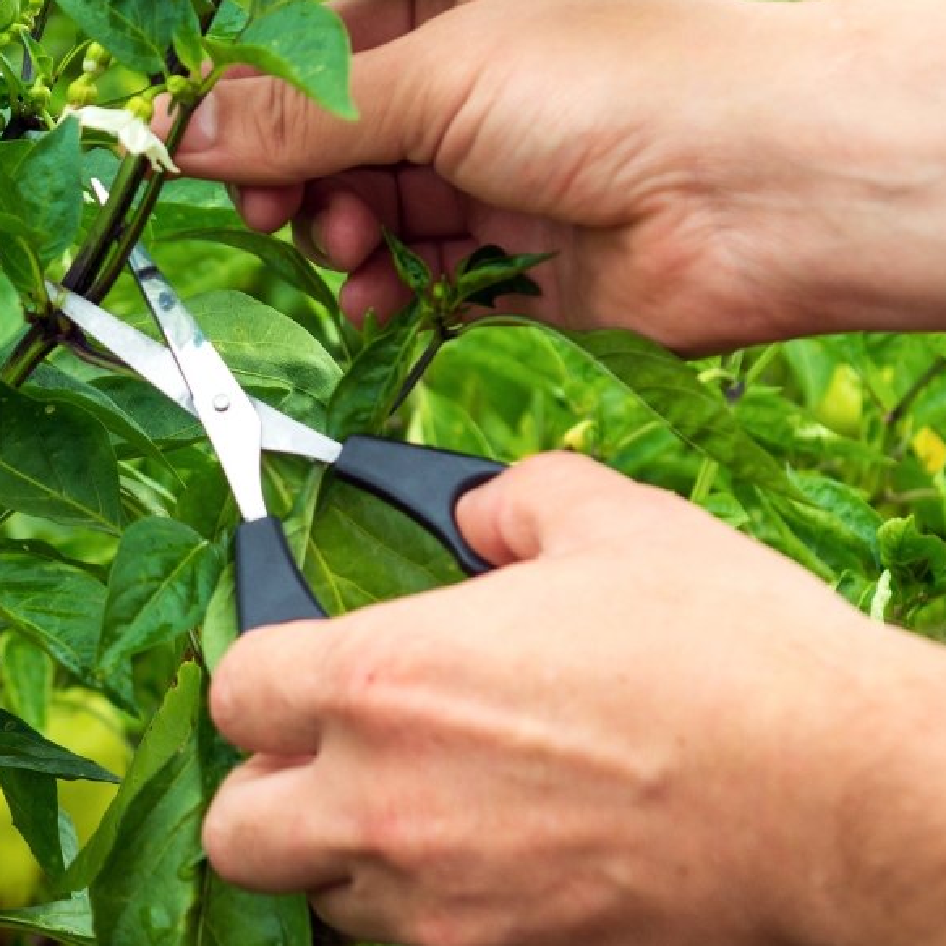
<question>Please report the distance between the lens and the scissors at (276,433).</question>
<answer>68.9 cm</answer>
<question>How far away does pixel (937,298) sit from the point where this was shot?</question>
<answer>70.2 cm</answer>
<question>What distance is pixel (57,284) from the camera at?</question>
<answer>69.3 cm</answer>
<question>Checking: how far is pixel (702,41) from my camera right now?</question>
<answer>70.3 cm</answer>
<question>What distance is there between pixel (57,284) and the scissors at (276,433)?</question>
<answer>5.1 cm</answer>
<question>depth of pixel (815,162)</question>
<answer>69.8 cm</answer>
